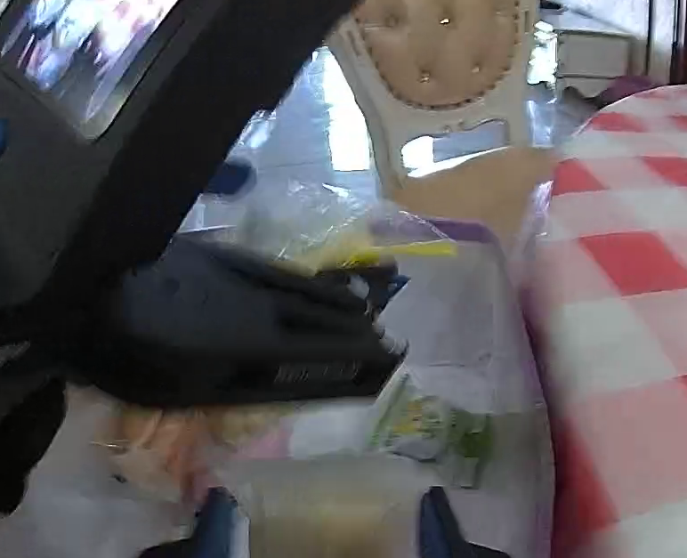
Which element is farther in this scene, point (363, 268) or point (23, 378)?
point (363, 268)

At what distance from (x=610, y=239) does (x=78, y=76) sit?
11.33 inches

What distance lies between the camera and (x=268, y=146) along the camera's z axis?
2831mm

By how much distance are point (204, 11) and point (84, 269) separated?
0.048 m

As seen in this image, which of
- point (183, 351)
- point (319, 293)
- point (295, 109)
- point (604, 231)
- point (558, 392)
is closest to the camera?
point (183, 351)

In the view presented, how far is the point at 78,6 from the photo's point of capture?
9.3 cm

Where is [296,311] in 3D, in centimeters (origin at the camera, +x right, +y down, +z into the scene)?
(-1.2, 0.8, 13.8)

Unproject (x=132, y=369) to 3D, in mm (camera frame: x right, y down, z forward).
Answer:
(-42, 17, 102)

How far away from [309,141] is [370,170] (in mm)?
545

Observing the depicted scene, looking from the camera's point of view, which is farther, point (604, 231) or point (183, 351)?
point (604, 231)

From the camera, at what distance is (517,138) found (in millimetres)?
1200

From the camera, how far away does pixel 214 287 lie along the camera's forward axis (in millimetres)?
127

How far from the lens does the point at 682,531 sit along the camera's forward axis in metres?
0.144

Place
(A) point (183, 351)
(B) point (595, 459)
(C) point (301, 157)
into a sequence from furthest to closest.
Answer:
(C) point (301, 157) → (B) point (595, 459) → (A) point (183, 351)

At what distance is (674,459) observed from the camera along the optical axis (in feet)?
0.554

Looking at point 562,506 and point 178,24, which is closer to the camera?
point 178,24

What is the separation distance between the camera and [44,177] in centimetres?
8.3

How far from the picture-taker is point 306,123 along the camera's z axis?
120.81 inches

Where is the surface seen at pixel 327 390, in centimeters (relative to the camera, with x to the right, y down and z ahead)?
(-0.4, 2.9, 14.3)

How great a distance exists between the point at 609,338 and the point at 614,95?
3.044 m

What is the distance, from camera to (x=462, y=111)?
43.28 inches

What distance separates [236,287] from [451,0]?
1.048 meters

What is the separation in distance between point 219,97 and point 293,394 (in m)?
0.076
